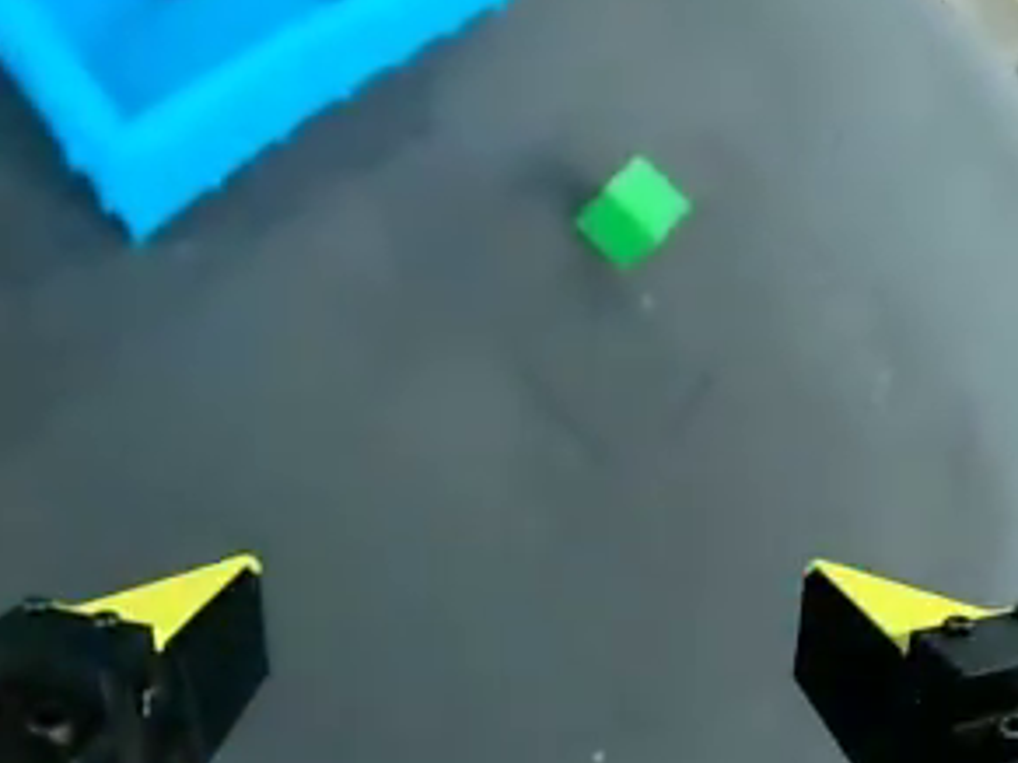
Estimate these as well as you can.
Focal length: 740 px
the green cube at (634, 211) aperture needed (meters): 0.04
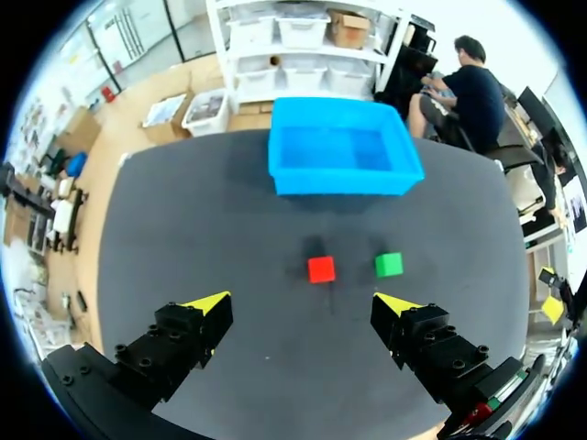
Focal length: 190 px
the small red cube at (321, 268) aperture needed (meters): 0.03
